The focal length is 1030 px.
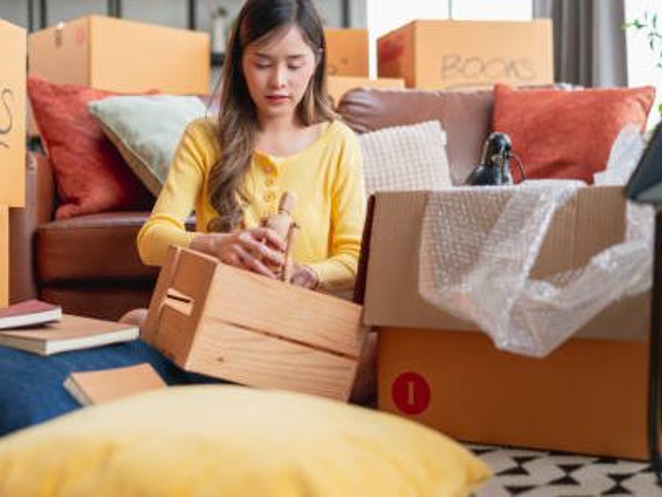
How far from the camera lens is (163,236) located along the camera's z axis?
5.46 feet

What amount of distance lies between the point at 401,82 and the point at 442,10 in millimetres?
1780

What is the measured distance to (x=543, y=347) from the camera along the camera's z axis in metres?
1.09

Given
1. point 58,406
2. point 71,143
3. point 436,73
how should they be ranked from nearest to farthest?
1. point 58,406
2. point 71,143
3. point 436,73

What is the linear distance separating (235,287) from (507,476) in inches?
15.0

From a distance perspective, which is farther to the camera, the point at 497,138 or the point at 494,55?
the point at 494,55

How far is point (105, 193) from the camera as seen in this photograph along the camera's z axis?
225 cm

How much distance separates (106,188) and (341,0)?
11.2ft

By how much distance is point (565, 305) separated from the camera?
1103mm

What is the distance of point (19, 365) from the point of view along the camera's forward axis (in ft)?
3.91

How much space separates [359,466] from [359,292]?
1.89 ft

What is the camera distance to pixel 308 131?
1803 mm

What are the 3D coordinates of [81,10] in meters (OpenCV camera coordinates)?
(-1.32, -1.26, 5.41)

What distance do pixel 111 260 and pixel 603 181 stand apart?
3.42ft

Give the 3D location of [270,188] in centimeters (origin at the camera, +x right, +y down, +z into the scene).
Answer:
(-10, -10, 172)

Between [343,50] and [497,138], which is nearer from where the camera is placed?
[497,138]

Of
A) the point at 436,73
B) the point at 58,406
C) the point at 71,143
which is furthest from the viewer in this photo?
the point at 436,73

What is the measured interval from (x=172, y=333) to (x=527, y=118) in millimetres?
1267

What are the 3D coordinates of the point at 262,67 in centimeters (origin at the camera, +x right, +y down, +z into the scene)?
(-11, -30, 169)

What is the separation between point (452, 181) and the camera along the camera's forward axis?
93.5 inches

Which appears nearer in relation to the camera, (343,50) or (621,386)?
(621,386)

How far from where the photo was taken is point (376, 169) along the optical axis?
2.16 m

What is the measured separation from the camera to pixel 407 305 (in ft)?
4.20
